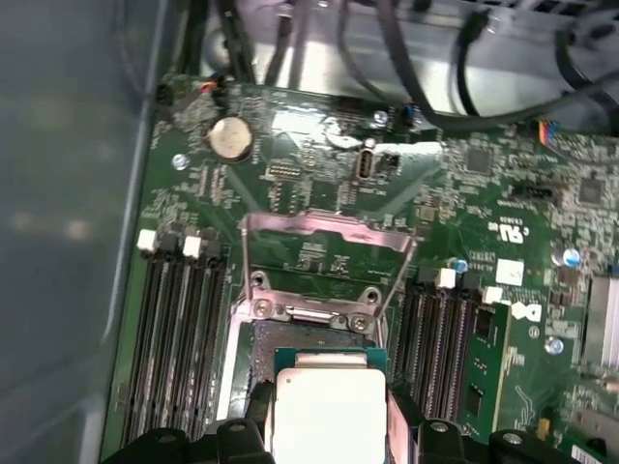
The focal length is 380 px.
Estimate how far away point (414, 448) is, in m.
0.106
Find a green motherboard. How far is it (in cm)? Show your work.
Location: (471, 239)
Edges: (131, 265), (585, 322)
Size in the image = sqrt((585 - 131)^2 + (322 - 265)^2) = 458 px
Physical size ≈ 22.6 cm
Depth = focal length * physical size / size in the image = 380 * 22.6 / 458 = 18.8 cm
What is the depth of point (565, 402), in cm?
18.8
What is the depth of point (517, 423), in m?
0.187
